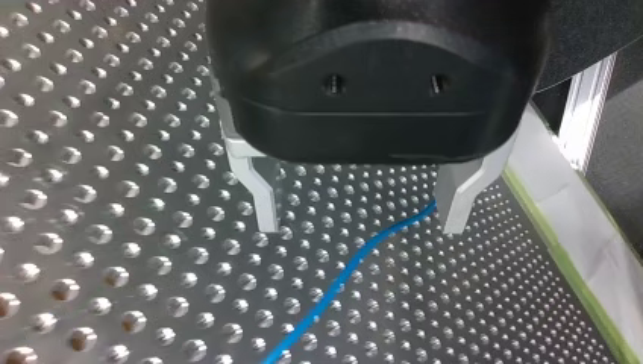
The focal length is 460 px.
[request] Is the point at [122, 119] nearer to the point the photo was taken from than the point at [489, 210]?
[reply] yes
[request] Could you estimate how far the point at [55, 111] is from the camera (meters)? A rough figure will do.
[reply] Estimated at 0.21 metres.
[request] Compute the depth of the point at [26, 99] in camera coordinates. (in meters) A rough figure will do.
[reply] Somewhere near 0.21 metres.
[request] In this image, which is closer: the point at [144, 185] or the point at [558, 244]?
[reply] The point at [144, 185] is closest.
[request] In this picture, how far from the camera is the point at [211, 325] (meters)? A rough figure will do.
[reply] I'd say 0.21 metres.
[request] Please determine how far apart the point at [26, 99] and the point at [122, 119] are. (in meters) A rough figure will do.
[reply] I'd say 0.04 metres.
